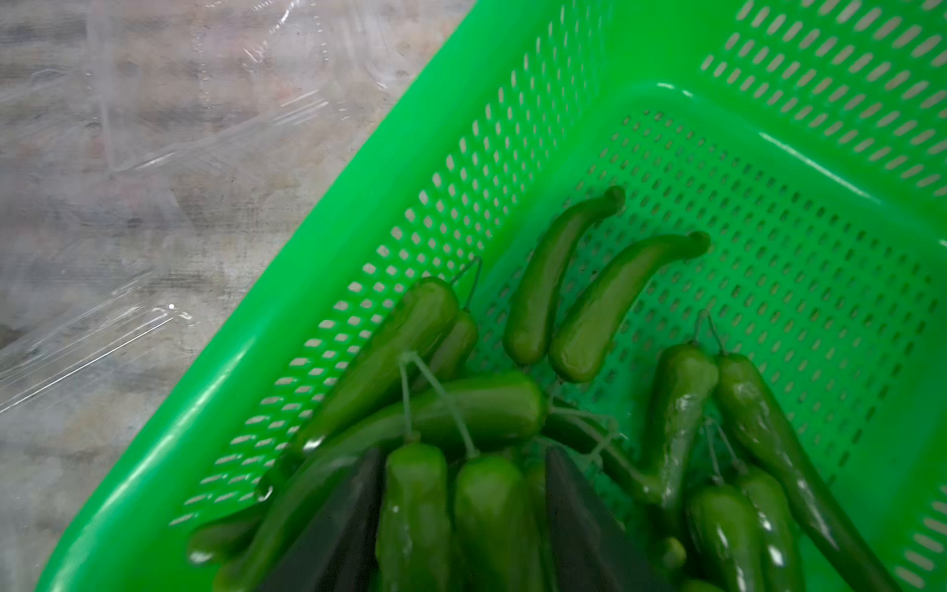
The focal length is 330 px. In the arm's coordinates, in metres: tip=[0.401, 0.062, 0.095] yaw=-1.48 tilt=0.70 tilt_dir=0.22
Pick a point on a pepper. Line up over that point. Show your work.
Pepper: at (528, 336)
Going straight down, the gripper lands at: (480, 425)
Offset right in the image: about 0.023 m
Offset up in the image: about 0.040 m
Image right, in the arm's axes = (cos(yaw), sin(yaw)) = (cos(-1.48), sin(-1.48)) = (0.091, -0.996)
Image up, in the arm's axes = (-sin(yaw), cos(yaw)) = (0.996, 0.091)
Move = offset right * image right + offset up * image up = 0.023 * (0.091, -0.996) + 0.040 * (0.996, 0.091) = (0.042, -0.019) m
New position = tip + move = (0.401, 0.062) + (0.042, -0.019) = (0.443, 0.043) m
Distance to move = sqrt(0.042^2 + (-0.019)^2) = 0.046 m
Lined up before the move (within 0.02 m)? 0.046 >= 0.02, so no
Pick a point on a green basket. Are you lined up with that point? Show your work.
Green basket: at (761, 116)
Going straight down, the gripper lands at: (480, 425)
Offset right in the image: about 0.148 m
Offset up in the image: about 0.148 m
Image right, in the arm's axes = (cos(yaw), sin(yaw)) = (cos(-1.48), sin(-1.48)) = (0.091, -0.996)
Image up, in the arm's axes = (-sin(yaw), cos(yaw)) = (0.996, 0.091)
Move = offset right * image right + offset up * image up = 0.148 * (0.091, -0.996) + 0.148 * (0.996, 0.091) = (0.161, -0.134) m
New position = tip + move = (0.401, 0.062) + (0.161, -0.134) = (0.562, -0.072) m
Distance to move = sqrt(0.161^2 + (-0.134)^2) = 0.209 m
Lined up (within 0.02 m)? 0.209 >= 0.02, so no
